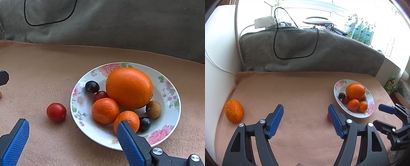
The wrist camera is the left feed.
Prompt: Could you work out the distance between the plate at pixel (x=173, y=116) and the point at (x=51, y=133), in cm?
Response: 18.9 centimetres

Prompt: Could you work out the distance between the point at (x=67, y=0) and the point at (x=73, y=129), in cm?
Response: 28.6 centimetres

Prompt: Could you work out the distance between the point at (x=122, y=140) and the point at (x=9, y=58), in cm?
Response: 42.6 centimetres

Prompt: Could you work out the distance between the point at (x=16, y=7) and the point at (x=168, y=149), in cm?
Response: 51.5 centimetres

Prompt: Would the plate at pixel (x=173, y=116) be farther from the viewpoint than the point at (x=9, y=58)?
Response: nope

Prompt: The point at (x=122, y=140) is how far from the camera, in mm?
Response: 103 millimetres

